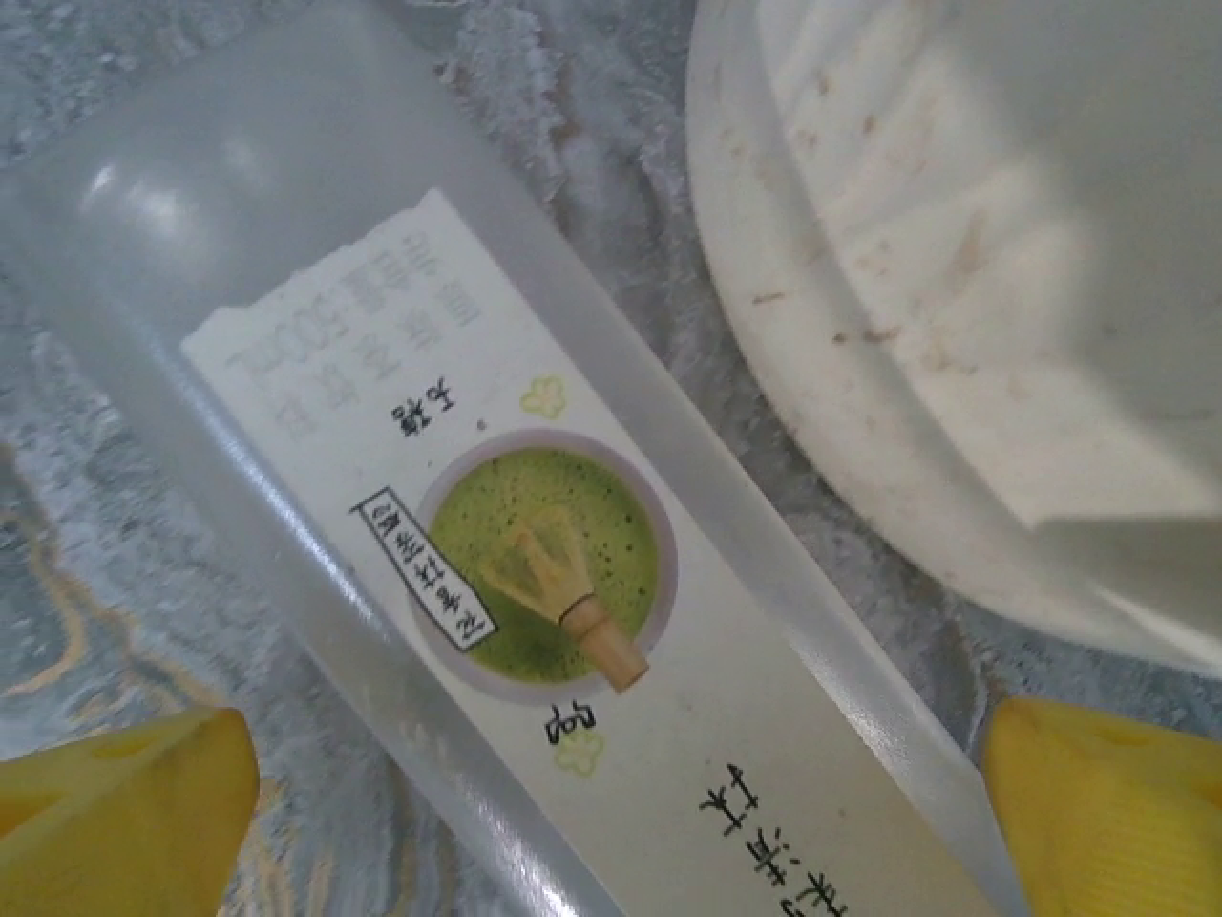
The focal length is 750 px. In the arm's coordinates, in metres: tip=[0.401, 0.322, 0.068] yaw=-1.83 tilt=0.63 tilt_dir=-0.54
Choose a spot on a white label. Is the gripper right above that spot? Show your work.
White label: at (701, 797)
Spot straight below the gripper: (622, 741)
Error right in the image ≈ 0.006 m
Error up in the image ≈ -0.005 m
Image right, in the arm's axes = (cos(yaw), sin(yaw)) = (cos(-1.83), sin(-1.83)) = (-0.256, -0.967)
Image up, in the arm's axes = (-sin(yaw), cos(yaw)) = (0.967, -0.256)
Move = error right × image right + error up × image up = 0.006 × (-0.256, -0.967) + (-0.005) × (0.967, -0.256) = (-0.006, -0.005) m
Goal = tip + move = (0.401, 0.322) + (-0.006, -0.005) = (0.395, 0.317) m
Length of the move = √((-0.006)² + (-0.005)²) = 0.008 m
Lined up (within 0.02 m)? 0.008 < 0.02, so yes
